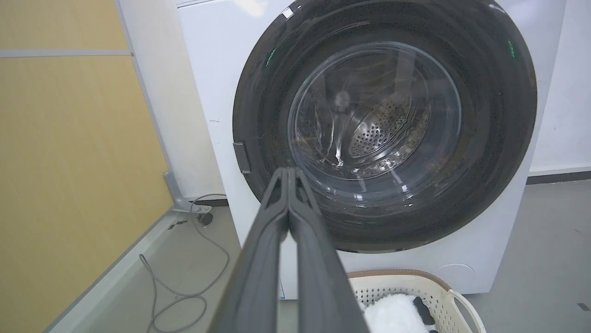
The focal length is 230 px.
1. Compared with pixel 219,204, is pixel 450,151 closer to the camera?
yes
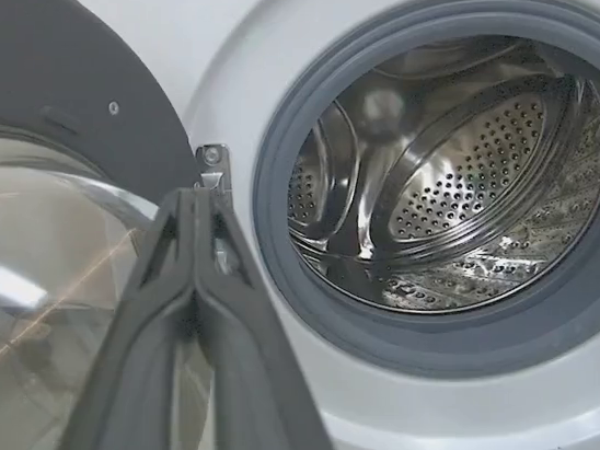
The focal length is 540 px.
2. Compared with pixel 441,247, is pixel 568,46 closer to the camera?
yes
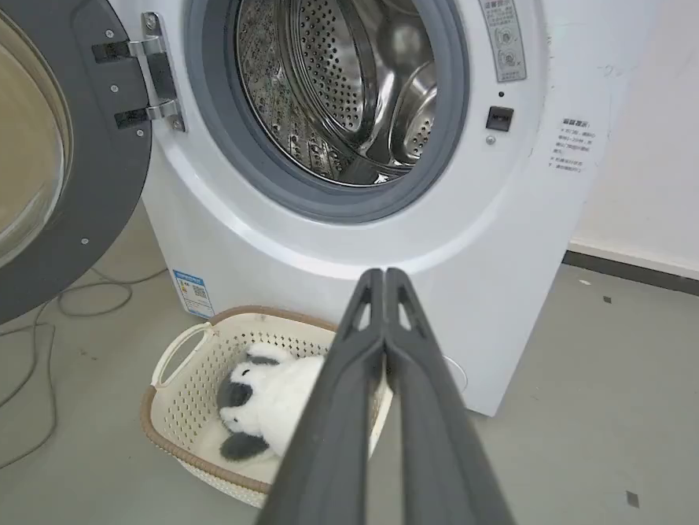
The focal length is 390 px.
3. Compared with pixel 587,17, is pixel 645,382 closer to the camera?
no
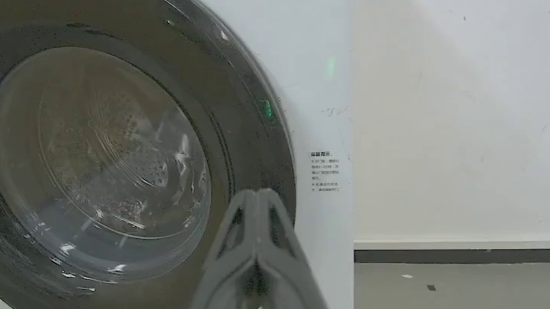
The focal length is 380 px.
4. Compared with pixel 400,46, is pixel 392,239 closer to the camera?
no
